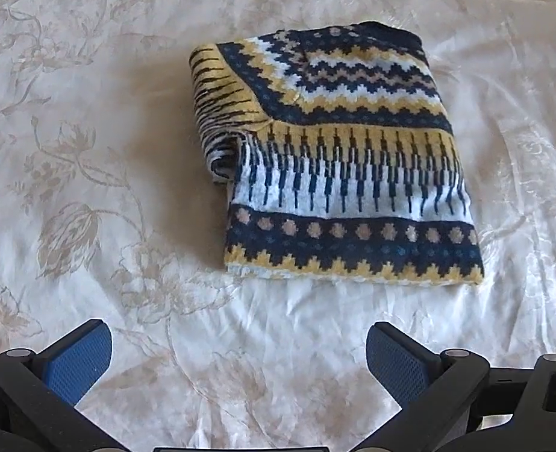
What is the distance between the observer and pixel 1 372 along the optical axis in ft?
0.249

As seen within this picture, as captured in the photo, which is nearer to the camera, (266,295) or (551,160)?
(266,295)

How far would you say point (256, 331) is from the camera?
1.035 feet

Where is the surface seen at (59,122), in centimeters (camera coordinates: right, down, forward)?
(-20.4, -9.9, 38.1)

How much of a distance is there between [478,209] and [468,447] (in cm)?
33.5

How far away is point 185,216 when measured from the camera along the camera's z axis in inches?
13.27

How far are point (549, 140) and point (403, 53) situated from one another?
190 millimetres

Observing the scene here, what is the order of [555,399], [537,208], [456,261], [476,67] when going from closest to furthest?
1. [555,399]
2. [456,261]
3. [537,208]
4. [476,67]

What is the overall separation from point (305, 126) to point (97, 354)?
264 mm

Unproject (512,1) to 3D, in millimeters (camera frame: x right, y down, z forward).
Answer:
(337, -312, 513)

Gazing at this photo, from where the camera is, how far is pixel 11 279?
309 mm

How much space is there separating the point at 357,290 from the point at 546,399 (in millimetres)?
255

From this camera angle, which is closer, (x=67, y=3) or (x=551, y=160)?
(x=551, y=160)

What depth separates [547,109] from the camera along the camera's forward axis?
0.445 meters

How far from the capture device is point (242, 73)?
0.372m

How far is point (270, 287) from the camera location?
323 mm

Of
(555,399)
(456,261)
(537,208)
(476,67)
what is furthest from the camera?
(476,67)

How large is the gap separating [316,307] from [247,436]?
4.13 inches

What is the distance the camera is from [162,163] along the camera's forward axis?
359 millimetres

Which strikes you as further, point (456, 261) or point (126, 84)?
point (126, 84)

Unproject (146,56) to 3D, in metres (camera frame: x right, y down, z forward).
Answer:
(-0.135, -0.178, 0.432)

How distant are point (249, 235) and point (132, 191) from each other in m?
0.112

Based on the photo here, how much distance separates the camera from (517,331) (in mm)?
333
